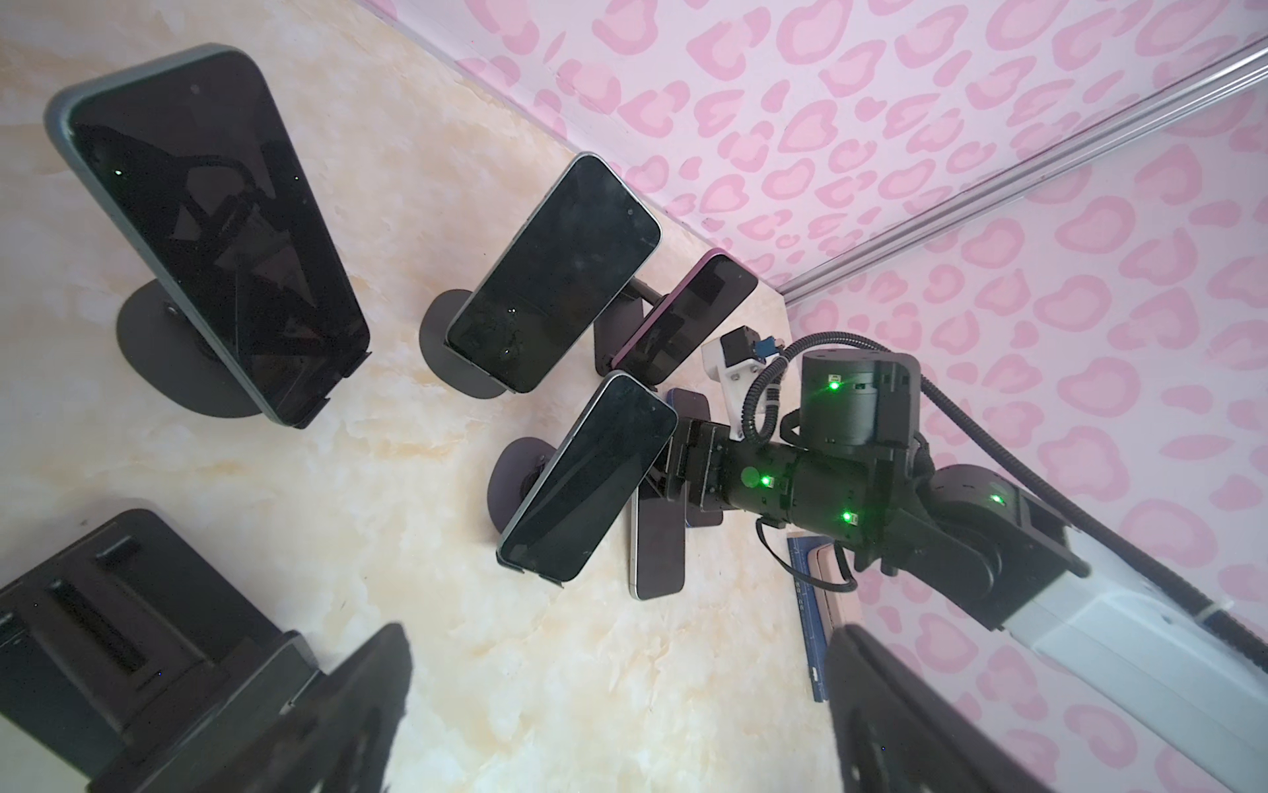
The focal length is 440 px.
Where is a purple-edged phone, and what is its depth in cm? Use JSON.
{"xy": [715, 287], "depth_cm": 38.9}
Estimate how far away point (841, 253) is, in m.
0.792
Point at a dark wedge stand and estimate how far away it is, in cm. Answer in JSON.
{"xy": [618, 320], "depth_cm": 47.6}
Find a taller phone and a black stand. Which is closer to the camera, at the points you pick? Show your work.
Taller phone: pixel (588, 238), depth ≈ 27.3 cm
Black stand: pixel (165, 348), depth ≈ 23.0 cm
Comparison: 23.0 < 27.3
Closer: black stand
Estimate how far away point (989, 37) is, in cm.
47.6
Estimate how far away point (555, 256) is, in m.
0.275
